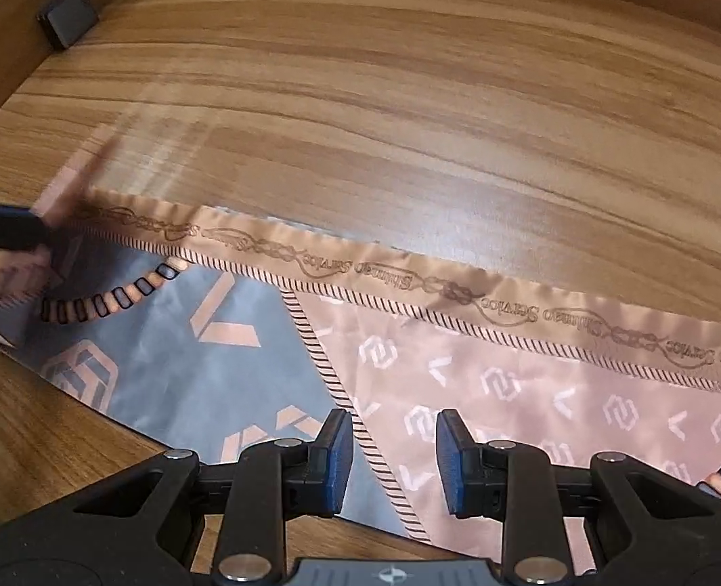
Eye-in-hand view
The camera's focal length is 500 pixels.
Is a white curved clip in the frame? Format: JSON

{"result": false}

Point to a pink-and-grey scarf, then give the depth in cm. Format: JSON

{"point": [543, 375], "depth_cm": 21.8}

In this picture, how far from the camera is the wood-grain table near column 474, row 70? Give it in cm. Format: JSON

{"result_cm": 32.3}

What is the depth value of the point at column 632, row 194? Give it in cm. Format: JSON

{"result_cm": 25.6}

